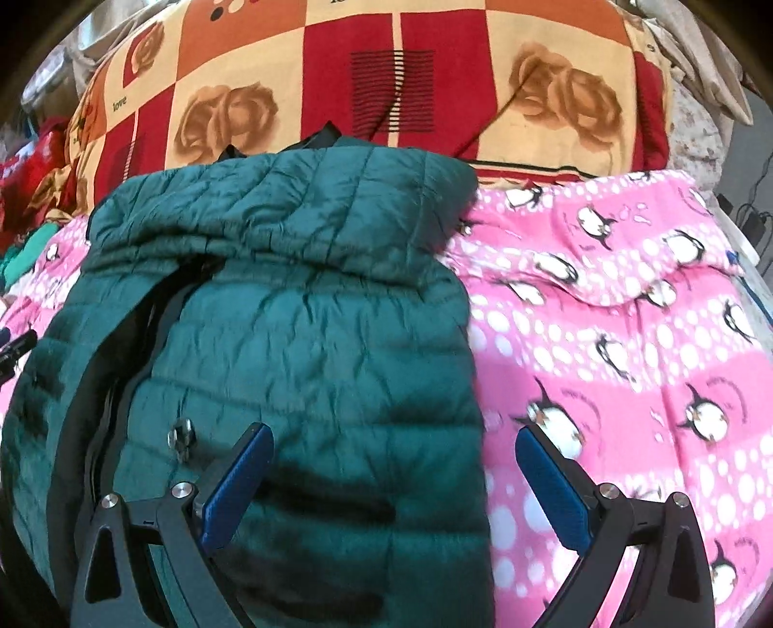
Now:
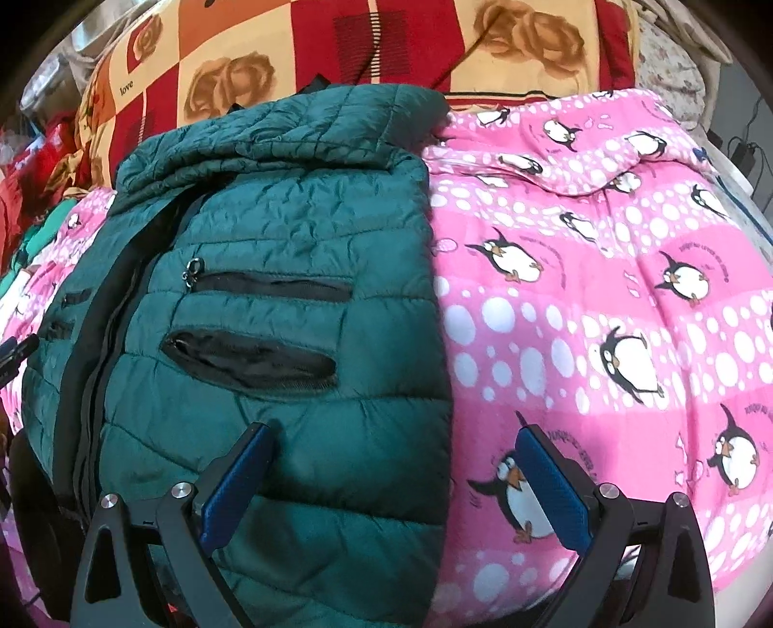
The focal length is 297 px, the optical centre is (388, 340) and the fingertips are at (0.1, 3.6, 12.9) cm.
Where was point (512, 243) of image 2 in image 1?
[555, 403]
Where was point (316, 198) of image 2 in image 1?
[332, 340]
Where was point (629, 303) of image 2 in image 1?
[652, 450]
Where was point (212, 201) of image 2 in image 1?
[196, 304]
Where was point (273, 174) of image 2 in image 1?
[272, 271]
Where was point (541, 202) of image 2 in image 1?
[575, 321]
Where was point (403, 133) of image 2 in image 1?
[434, 230]
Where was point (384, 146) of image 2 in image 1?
[416, 257]
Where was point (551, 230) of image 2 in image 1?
[589, 370]
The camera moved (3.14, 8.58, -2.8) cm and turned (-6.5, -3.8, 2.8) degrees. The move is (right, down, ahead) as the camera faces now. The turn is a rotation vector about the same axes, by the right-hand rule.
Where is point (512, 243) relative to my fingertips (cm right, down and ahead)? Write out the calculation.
In image 1: (555, 403)
Lens distortion: too large to triangulate
Depth by eye: about 19.4 cm
Right of the camera: about 9.0 cm
Down from the camera: about -7.1 cm
Offset = (right, down, depth) - fingertips = (9.0, -7.1, 19.4) - (0.1, 3.6, 12.9) = (8.9, -10.7, 6.5) cm
If I closed now, would that point be between the fingertips? no
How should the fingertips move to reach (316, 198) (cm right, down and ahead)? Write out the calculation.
In image 1: (332, 340)
Lens distortion: too large to triangulate
Depth by eye: about 19.3 cm
Right of the camera: about -5.2 cm
Down from the camera: about -10.3 cm
Offset = (right, down, depth) - fingertips = (-5.2, -10.3, 19.3) - (0.1, 3.6, 12.9) = (-5.3, -13.9, 6.4) cm
If I closed now, would that point be between the fingertips? no
